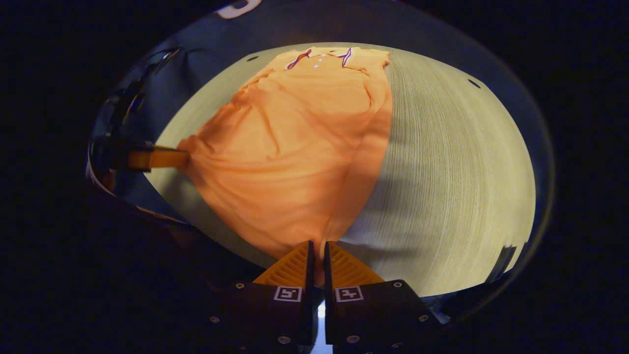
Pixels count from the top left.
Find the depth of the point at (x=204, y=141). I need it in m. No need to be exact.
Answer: ~0.20 metres
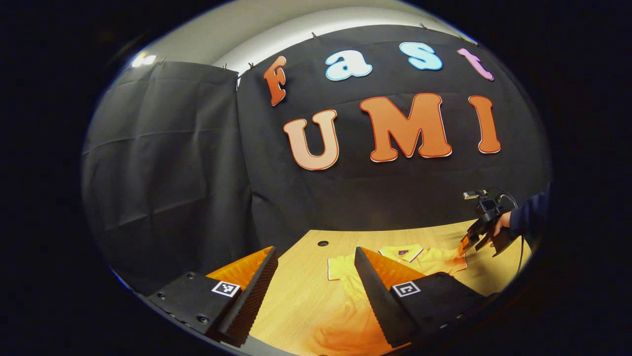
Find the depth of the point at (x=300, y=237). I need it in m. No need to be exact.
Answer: ~0.94 metres
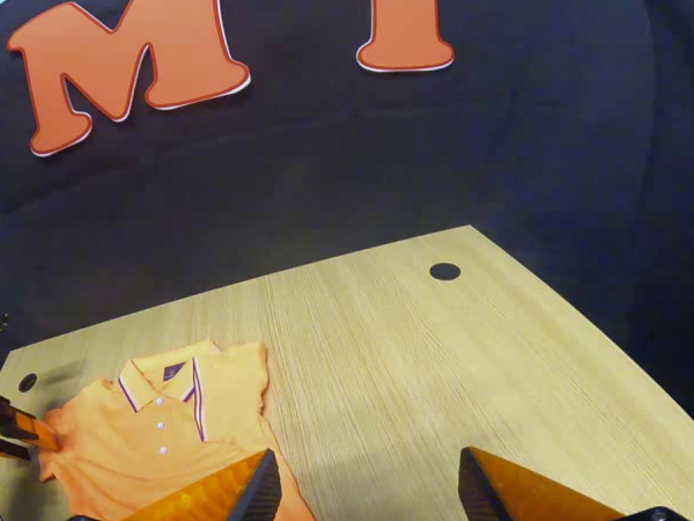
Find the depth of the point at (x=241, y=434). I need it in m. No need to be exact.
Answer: ~0.35 metres
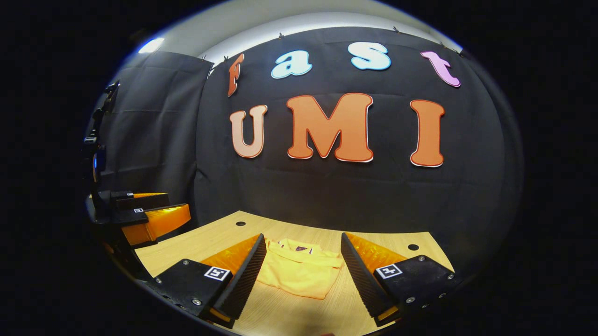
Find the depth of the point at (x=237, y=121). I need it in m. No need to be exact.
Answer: ~0.76 metres
